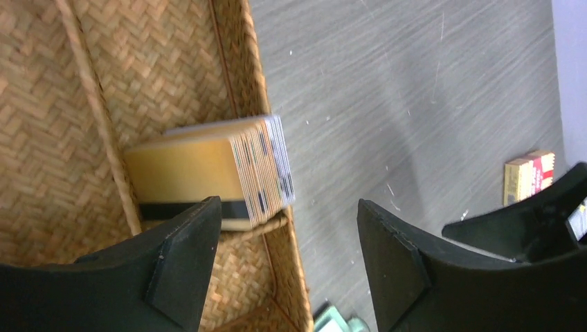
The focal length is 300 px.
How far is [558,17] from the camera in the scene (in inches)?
17.13

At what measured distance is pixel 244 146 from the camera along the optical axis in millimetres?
158

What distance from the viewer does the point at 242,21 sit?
169 mm

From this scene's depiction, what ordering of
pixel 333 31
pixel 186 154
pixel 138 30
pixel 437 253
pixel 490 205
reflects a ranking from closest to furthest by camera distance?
pixel 437 253 < pixel 186 154 < pixel 138 30 < pixel 333 31 < pixel 490 205

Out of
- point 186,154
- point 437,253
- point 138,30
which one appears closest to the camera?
point 437,253

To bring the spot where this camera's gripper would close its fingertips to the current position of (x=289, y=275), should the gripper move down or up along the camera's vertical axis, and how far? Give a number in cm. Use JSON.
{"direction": "down", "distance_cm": 6.3}

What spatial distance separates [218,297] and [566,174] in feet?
0.96

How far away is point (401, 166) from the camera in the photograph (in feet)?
1.05

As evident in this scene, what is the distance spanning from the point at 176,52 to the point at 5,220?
0.14 meters

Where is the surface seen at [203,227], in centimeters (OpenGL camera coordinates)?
(-3.8, -2.5, -12.4)

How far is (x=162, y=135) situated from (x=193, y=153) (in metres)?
0.05

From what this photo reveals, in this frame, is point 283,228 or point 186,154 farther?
point 283,228

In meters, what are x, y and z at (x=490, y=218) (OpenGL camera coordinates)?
(0.172, -0.045, -0.259)

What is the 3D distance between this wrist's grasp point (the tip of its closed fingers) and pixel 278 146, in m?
0.04

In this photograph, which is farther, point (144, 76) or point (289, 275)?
point (289, 275)

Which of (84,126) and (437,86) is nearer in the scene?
(84,126)

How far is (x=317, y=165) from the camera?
0.27m

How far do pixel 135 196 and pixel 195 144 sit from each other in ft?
0.19

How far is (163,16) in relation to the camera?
192 millimetres

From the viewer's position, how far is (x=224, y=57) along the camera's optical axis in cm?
21.3

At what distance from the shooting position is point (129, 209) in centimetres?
16.6

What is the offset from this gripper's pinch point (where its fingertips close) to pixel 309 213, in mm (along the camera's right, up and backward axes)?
(18, -24, -122)

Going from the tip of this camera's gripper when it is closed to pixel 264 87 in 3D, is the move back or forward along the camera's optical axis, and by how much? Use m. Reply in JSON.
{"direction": "forward", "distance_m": 0.026}

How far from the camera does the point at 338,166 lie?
28.0 centimetres

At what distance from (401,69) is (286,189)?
20.3 centimetres

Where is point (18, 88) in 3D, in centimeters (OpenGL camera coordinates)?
(-15.2, 4.3, -16.3)

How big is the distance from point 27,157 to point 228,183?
0.388 ft
